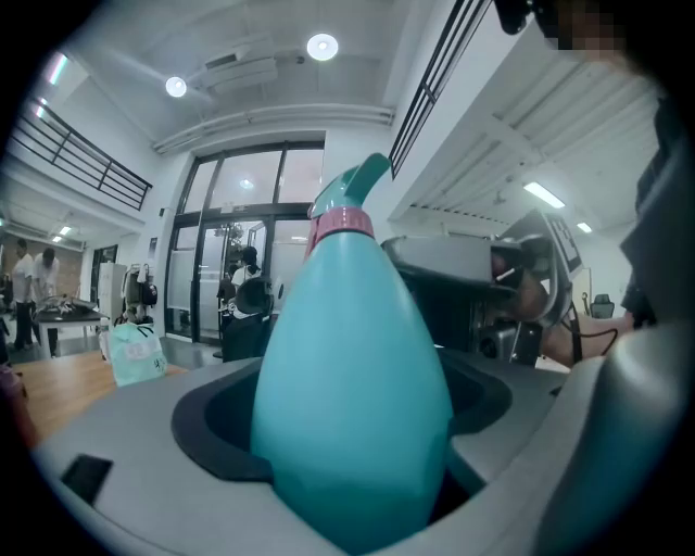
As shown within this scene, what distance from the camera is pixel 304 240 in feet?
9.39

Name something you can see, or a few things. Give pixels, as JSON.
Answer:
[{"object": "pink collar", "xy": [344, 224]}]

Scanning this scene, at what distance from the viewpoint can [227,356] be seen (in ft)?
2.97

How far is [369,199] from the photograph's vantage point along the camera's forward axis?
267.1 centimetres

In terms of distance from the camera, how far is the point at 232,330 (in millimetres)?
925
